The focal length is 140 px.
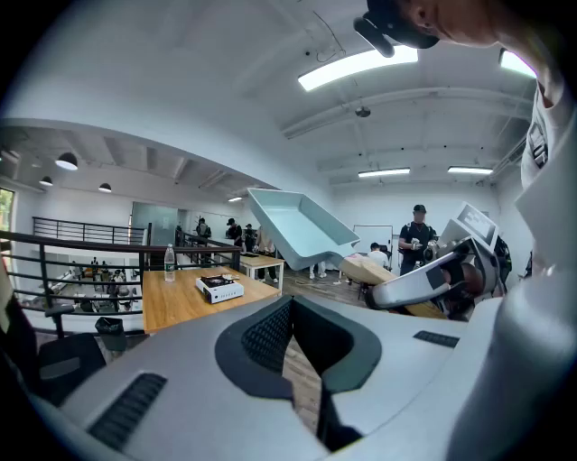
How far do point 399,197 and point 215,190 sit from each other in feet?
24.90

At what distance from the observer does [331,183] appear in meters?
4.47

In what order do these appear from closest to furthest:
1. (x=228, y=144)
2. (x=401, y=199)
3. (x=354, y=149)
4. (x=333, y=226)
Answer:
(x=333, y=226), (x=228, y=144), (x=354, y=149), (x=401, y=199)

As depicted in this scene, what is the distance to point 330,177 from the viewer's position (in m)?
4.38

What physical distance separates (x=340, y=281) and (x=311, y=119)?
13.128 feet

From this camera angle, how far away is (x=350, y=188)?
14.392ft

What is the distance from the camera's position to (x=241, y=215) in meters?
6.92

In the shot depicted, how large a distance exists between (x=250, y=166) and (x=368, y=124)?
2415 mm

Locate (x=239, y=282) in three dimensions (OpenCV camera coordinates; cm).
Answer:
(-46.4, 50.0, 121.5)

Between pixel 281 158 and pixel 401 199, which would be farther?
pixel 401 199

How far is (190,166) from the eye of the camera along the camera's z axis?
4236 millimetres

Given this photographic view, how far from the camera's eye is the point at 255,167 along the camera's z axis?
2.12m

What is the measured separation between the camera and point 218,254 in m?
2.46

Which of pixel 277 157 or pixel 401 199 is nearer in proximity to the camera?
pixel 277 157

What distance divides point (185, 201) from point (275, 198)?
6.99 metres

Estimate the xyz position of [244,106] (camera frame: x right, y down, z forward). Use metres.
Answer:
(-0.753, -2.120, 1.772)

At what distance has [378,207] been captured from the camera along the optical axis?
3.82m

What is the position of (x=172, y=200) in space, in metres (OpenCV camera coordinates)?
(-5.133, -1.305, 4.878)

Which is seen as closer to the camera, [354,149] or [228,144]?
[228,144]

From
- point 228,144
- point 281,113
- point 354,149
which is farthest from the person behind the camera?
point 354,149

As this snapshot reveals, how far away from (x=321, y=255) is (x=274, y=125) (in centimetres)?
311.0

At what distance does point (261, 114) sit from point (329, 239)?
2.88 metres

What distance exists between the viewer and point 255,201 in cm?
23.0
